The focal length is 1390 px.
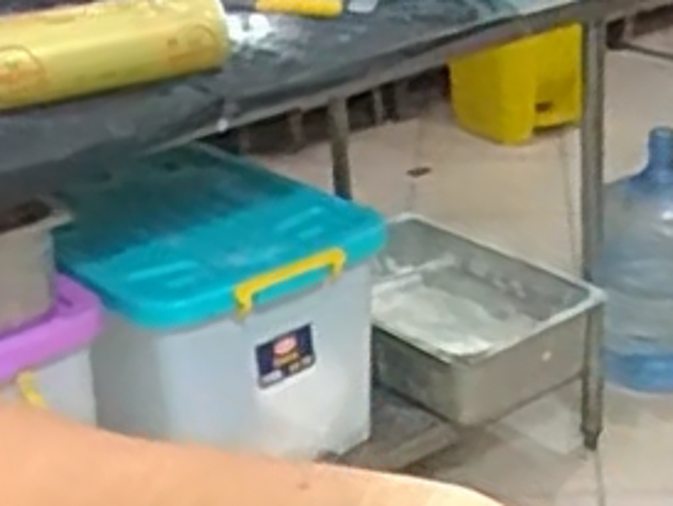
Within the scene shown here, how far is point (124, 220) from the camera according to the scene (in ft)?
6.52

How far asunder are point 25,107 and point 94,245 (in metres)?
0.29

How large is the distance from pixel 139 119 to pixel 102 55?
0.10 meters

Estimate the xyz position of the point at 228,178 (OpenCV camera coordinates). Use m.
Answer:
(-0.159, -0.109, 2.090)

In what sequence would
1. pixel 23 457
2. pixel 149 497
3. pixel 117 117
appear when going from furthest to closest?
pixel 117 117 → pixel 23 457 → pixel 149 497

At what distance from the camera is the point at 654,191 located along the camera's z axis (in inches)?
94.82

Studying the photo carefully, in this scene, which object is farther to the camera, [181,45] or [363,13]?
[363,13]

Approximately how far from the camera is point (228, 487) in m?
0.29

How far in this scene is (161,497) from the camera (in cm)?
30.2

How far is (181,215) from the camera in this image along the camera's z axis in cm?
202.8

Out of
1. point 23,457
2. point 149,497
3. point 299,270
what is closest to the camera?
point 149,497

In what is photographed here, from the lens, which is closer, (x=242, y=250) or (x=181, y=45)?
(x=181, y=45)

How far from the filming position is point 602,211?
2.48 m

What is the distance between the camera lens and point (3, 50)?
1637mm

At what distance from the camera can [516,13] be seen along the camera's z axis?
6.504 ft

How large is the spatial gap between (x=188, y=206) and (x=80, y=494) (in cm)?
174.2

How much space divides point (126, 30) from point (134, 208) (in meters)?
0.37

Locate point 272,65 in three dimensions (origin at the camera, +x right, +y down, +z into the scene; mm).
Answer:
(-78, -233, 1766)

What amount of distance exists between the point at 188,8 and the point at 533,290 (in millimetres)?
943

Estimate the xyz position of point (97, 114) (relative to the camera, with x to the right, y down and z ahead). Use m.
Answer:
(-0.275, -0.159, 1.649)

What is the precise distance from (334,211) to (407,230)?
1.940 feet

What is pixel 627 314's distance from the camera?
2.67 m

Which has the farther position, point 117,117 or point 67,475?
point 117,117
